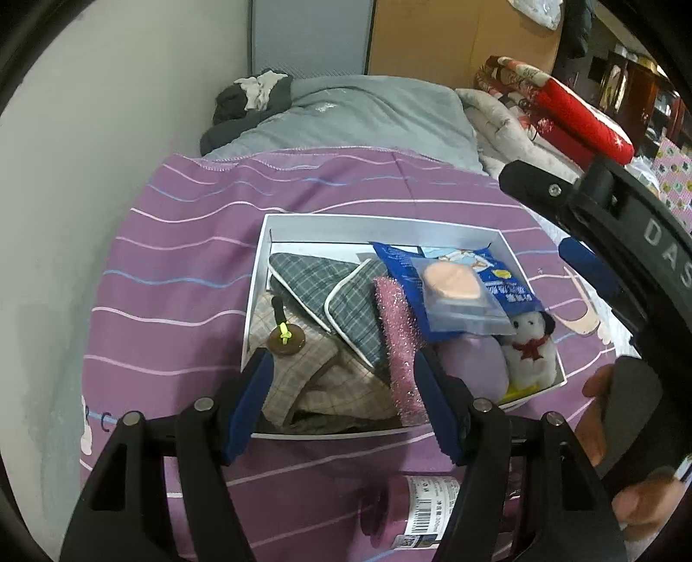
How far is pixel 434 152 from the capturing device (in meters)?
0.519

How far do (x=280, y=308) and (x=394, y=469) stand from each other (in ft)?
0.455

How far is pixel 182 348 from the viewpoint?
16.7 centimetres

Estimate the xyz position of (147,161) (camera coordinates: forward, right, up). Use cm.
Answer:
(35.7, -36.4, 23.3)

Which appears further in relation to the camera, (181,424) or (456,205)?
(456,205)

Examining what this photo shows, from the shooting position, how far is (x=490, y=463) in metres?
0.052

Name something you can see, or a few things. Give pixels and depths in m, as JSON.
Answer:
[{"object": "white box", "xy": [381, 223], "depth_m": 0.258}, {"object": "beige checked cloth", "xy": [303, 372], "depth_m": 0.152}, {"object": "peach puff", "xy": [450, 288], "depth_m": 0.194}]

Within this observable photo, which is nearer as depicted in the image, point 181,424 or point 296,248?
point 181,424

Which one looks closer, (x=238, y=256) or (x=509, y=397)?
(x=509, y=397)

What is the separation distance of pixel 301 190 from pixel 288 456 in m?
0.256

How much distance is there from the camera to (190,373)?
0.156 m

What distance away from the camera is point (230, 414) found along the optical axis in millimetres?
72

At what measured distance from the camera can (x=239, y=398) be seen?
79mm

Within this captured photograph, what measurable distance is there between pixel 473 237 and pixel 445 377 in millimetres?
237

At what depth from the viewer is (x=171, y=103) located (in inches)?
14.65

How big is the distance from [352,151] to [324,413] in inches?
12.92

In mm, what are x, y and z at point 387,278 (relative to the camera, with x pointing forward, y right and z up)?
(182, 31, 5)

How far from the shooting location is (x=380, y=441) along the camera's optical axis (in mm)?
162
